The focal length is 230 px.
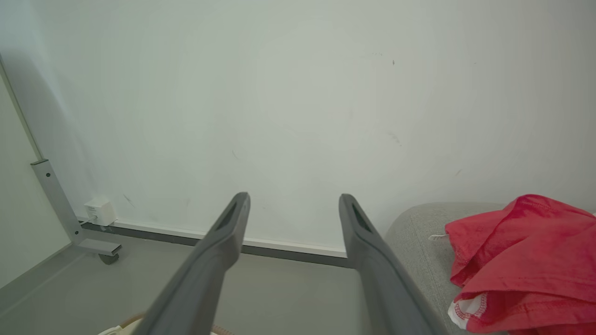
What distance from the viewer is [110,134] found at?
739 millimetres

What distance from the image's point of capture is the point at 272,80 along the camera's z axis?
1.800 ft

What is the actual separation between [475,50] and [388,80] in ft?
0.56

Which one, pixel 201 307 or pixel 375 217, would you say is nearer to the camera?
pixel 201 307

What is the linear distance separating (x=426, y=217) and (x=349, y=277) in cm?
39.0

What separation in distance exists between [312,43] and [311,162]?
280mm

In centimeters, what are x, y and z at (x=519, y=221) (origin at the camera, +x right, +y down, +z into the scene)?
(25.3, 3.9, 23.6)

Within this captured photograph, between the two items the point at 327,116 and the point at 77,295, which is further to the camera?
the point at 77,295

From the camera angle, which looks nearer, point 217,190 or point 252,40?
point 252,40

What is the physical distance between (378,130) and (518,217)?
1.122 feet

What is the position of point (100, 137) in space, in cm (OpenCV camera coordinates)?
(-65.3, -16.5, 75.4)

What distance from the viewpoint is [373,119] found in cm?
53.2

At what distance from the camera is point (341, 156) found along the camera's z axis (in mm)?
589

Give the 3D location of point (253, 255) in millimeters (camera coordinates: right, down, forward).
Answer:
(-143, 253, 823)

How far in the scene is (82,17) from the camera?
23.15 inches

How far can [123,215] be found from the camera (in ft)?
2.95

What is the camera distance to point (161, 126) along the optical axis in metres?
0.68

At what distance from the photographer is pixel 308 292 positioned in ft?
2.21

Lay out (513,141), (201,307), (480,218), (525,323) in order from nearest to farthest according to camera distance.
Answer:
(201,307) < (525,323) < (480,218) < (513,141)

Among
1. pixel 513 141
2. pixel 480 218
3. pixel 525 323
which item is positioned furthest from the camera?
pixel 513 141

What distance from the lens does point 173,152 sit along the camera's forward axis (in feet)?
2.33

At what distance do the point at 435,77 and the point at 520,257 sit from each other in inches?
16.37

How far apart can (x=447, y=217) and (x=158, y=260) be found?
2.924 ft
